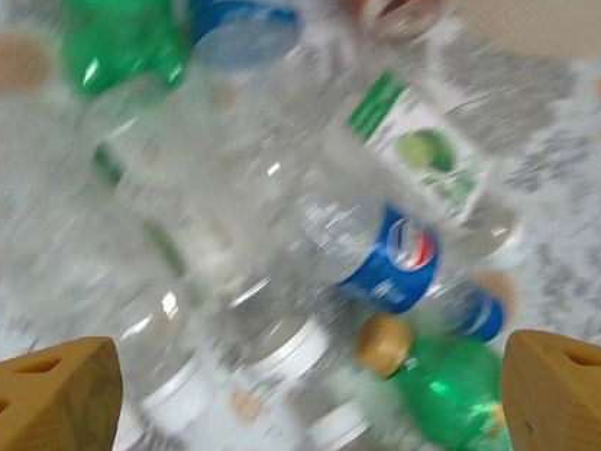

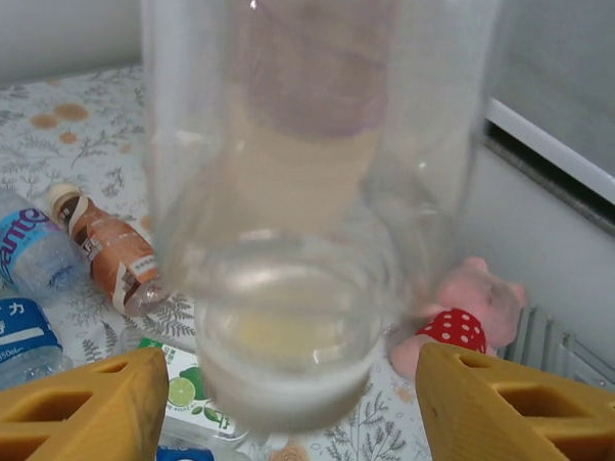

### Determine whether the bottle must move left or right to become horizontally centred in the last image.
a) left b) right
b

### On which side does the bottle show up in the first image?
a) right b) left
a

